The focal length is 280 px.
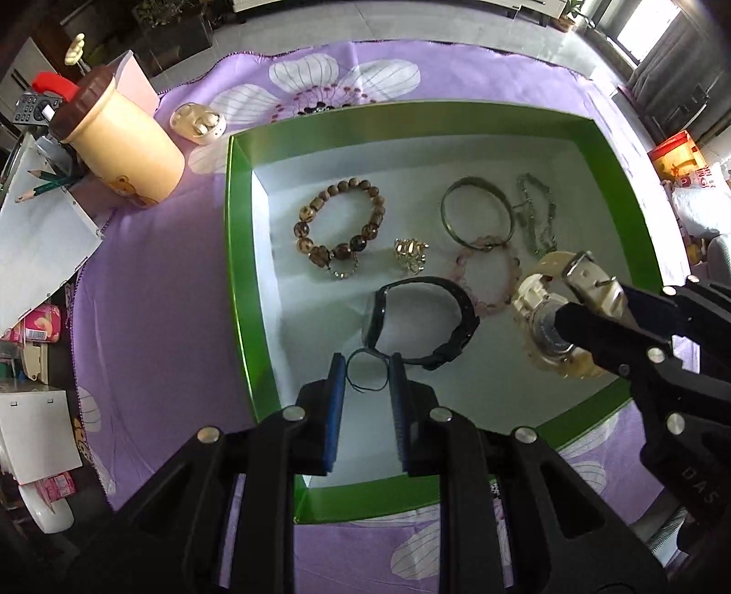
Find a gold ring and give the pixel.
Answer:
(410,254)

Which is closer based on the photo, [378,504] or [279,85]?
[378,504]

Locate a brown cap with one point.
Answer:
[85,100]

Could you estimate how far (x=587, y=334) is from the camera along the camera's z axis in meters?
0.083

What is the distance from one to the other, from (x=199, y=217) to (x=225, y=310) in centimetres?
8.2

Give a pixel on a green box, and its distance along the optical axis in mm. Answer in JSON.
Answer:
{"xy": [238, 256], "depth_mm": 122}

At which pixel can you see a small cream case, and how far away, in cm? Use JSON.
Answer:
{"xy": [199, 124], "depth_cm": 19.8}

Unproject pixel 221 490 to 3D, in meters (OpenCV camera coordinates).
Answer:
(-0.039, 0.054, 0.054)

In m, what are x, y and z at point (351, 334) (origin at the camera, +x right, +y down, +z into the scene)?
(-0.009, 0.029, 0.180)

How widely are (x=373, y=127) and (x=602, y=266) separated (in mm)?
225

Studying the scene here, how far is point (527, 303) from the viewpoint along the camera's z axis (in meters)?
0.115

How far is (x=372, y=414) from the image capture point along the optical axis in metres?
0.171

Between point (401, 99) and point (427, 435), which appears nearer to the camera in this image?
point (427, 435)

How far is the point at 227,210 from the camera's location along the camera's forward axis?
118mm

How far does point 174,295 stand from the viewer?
183 millimetres

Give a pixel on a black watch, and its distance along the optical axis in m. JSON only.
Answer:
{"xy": [421, 320], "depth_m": 0.182}

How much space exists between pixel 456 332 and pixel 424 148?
0.130 m

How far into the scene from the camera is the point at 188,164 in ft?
0.677

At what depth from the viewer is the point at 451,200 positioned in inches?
7.80

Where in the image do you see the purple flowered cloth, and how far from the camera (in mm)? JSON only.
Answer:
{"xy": [151, 297], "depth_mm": 182}

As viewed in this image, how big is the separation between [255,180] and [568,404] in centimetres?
29.3

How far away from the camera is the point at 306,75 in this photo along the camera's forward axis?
0.228 m

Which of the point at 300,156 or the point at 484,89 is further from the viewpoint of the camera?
the point at 484,89
